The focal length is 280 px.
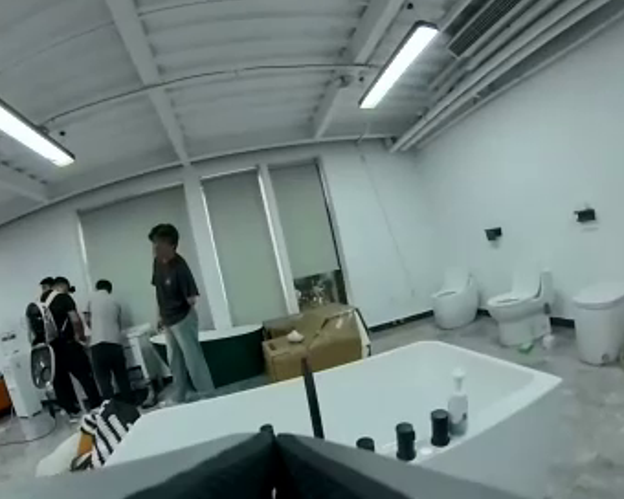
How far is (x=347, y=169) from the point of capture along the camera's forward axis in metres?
4.025

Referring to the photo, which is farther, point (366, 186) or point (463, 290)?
point (366, 186)

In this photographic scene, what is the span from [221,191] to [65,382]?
3.078 metres

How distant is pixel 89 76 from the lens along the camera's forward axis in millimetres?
1683

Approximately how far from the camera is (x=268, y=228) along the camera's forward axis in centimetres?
379.1

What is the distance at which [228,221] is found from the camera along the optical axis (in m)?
3.676

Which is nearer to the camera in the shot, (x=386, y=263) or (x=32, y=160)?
(x=32, y=160)

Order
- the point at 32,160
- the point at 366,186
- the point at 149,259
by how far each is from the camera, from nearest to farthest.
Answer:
the point at 32,160 < the point at 149,259 < the point at 366,186

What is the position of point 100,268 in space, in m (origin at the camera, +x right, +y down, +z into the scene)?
(-2.840, 0.170, 3.121)

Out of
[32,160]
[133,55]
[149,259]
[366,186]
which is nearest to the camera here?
[133,55]

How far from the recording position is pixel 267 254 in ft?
12.267

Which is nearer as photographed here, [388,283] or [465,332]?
[465,332]

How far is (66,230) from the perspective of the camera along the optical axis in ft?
9.743

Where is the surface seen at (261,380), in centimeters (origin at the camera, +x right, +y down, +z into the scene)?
(-52.1, 138.7, 268.9)

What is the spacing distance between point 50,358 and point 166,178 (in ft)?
8.539

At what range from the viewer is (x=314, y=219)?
3.937 meters

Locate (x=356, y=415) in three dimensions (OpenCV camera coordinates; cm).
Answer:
(21.0, 70.6, 106.3)

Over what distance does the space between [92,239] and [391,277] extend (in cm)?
423.0

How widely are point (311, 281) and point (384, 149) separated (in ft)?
7.581

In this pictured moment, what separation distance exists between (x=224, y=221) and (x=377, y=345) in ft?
8.339

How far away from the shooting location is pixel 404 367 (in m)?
1.243

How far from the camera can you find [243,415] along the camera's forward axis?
0.938 meters

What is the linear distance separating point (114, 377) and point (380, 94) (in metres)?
4.039
